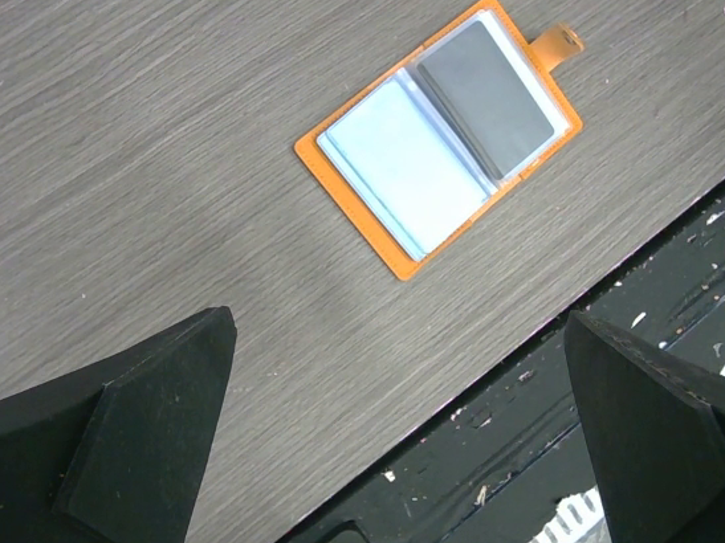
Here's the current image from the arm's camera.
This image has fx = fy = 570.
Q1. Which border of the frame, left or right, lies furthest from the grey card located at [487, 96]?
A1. Left.

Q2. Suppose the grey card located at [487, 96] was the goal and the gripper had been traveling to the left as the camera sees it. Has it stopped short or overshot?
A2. Overshot.

